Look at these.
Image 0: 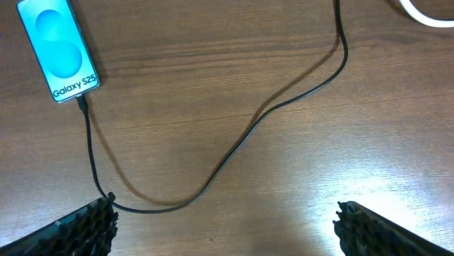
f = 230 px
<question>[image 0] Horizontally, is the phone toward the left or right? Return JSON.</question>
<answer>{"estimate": "left"}</answer>
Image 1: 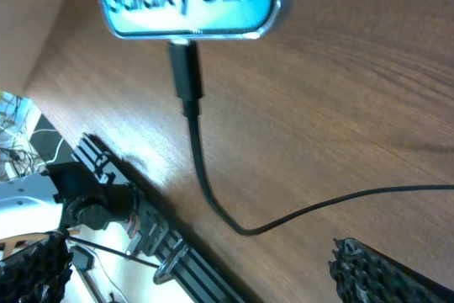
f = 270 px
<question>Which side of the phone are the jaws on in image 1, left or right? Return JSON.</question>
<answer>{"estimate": "right"}</answer>
